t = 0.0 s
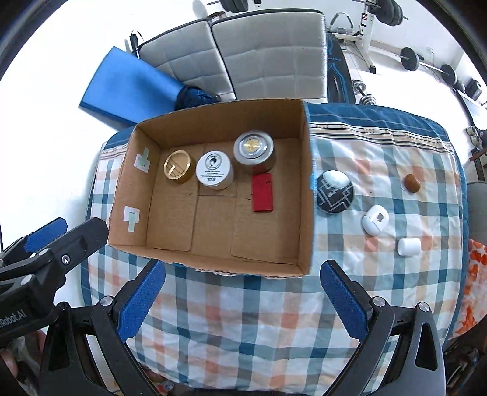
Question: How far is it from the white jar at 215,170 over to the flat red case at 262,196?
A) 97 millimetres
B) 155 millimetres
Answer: A

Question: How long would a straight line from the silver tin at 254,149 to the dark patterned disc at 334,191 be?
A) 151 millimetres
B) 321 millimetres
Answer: A

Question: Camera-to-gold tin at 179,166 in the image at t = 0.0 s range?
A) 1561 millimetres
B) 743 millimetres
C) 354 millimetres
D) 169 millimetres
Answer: C

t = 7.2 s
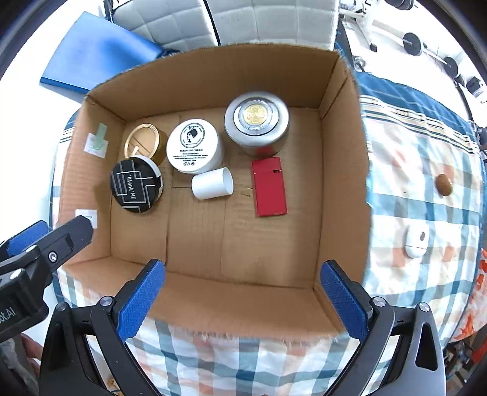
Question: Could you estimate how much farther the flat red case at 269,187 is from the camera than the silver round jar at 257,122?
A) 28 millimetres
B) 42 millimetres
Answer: B

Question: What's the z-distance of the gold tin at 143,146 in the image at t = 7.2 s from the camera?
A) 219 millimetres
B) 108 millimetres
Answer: A

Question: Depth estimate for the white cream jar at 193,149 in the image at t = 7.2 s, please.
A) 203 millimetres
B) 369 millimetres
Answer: A

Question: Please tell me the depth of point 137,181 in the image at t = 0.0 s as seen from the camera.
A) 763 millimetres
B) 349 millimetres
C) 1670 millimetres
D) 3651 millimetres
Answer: B

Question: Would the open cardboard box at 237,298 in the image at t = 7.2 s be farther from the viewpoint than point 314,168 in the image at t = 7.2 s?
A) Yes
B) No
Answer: B

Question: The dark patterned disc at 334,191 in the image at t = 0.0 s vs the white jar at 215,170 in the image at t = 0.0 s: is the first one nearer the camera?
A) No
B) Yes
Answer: B

